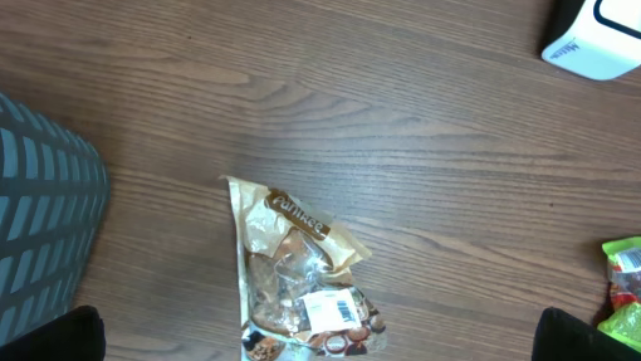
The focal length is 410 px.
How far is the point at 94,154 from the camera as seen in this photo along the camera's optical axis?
14.43 inches

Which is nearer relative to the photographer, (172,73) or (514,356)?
(172,73)

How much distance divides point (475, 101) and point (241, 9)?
0.27m

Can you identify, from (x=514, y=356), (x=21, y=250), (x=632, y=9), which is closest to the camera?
(x=21, y=250)

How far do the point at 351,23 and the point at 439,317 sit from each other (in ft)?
1.09

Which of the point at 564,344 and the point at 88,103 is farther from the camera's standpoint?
the point at 88,103

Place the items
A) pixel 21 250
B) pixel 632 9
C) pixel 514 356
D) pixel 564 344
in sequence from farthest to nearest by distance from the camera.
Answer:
pixel 514 356 → pixel 632 9 → pixel 21 250 → pixel 564 344

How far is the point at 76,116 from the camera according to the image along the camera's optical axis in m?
0.41

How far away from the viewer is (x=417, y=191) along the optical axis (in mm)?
444

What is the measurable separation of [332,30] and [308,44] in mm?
30

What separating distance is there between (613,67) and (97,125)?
1.770 feet

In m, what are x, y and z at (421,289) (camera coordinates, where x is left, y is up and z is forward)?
(-0.109, -0.118, 0.441)

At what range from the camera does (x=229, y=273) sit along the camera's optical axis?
0.42m

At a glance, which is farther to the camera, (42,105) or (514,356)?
(514,356)

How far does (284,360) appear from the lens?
413 millimetres

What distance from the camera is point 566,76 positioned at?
46.7 centimetres

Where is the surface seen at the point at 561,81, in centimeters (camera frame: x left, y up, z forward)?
(-27.3, 11.3, 46.6)

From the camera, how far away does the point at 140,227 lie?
410mm

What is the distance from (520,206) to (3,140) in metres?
0.46

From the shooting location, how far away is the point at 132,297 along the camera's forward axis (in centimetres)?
40.8

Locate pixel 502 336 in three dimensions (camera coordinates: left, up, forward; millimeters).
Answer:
(-201, -173, 449)

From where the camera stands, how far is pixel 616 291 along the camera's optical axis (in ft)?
1.49

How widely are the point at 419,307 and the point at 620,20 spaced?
35.0cm
